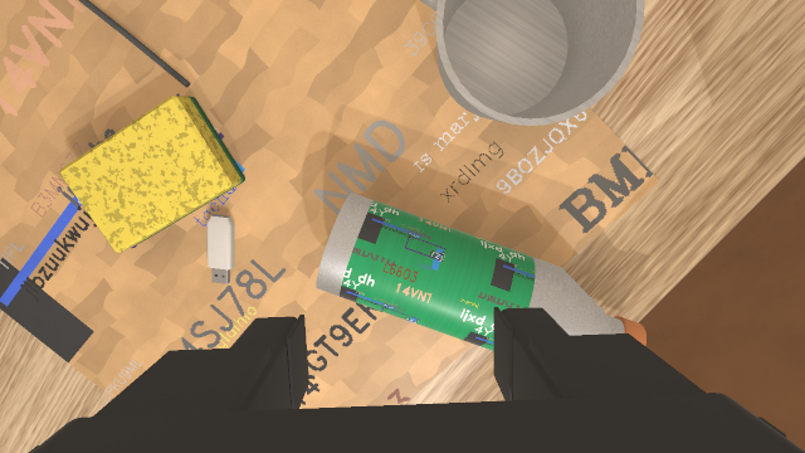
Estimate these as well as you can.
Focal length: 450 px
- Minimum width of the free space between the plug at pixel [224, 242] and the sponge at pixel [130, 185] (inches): 0.3 inches
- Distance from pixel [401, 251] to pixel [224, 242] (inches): 5.5 inches
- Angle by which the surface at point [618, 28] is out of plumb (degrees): 0°
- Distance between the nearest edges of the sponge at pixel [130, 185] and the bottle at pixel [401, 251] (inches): 3.0 inches
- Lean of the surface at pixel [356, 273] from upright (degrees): 84°
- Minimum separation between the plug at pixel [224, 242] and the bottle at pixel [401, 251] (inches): 2.9 inches
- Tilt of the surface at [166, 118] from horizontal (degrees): 0°
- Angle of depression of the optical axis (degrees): 75°
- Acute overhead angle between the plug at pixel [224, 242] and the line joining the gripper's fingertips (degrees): 83°
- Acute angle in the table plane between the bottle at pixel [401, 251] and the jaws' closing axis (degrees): 21°
